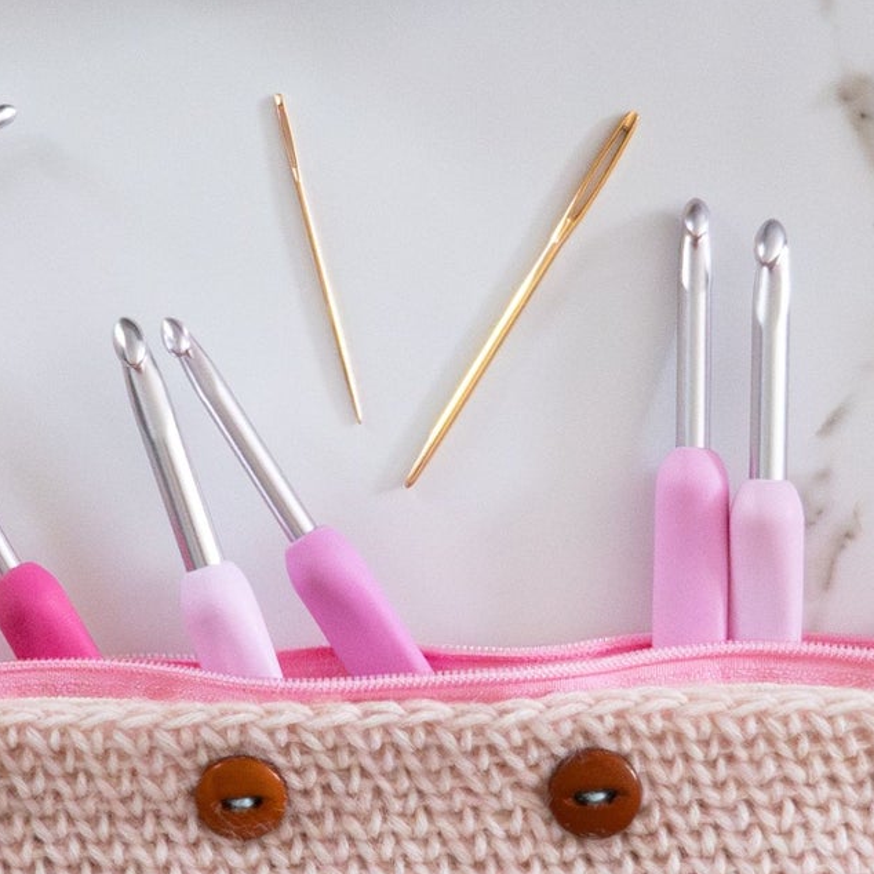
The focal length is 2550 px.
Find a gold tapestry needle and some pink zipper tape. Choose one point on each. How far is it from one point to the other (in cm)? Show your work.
Gold tapestry needle: pixel (530, 284), depth ≈ 40.1 cm
Pink zipper tape: pixel (425, 687), depth ≈ 37.9 cm
Offset in the image plane ≈ 6.5 cm
Depth offset = 40.1 - 37.9 = 2.2 cm
Distance = √(offset in the image plane² + depth offset²) = √(6.5² + 2.2²) = 6.9 cm
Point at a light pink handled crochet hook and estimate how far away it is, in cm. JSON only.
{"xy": [694, 469], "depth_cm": 38.3}
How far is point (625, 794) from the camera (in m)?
0.369
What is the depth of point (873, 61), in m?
0.401
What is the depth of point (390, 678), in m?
0.379
